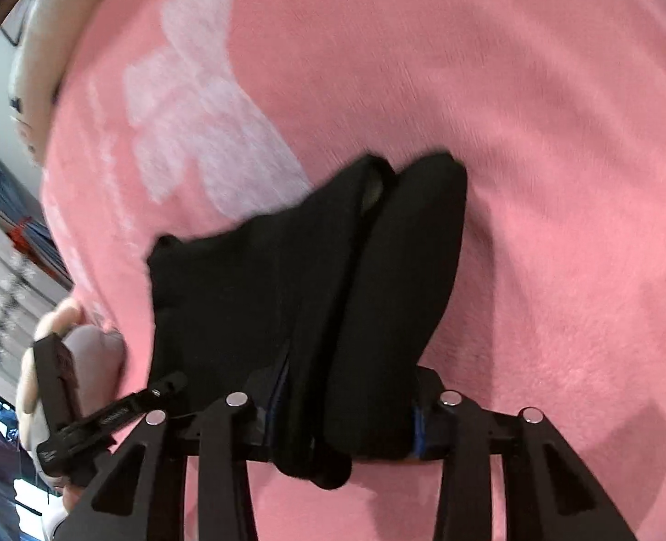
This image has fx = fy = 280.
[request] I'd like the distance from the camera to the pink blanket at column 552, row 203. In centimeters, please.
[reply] Maybe 13.2 cm.
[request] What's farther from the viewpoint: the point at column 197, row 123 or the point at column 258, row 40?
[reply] The more distant is the point at column 197, row 123.
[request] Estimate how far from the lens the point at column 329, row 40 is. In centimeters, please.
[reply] 14.4 cm.
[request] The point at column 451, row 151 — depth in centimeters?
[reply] It's about 15.4 cm away.
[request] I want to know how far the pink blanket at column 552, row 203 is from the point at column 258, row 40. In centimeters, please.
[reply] ~23.7 cm
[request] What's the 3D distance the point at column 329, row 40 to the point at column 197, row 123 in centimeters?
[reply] That's roughly 13.8 cm.
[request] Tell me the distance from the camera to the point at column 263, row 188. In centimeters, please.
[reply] It's 21.7 cm away.
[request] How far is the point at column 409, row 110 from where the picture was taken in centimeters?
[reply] Roughly 15.2 cm.
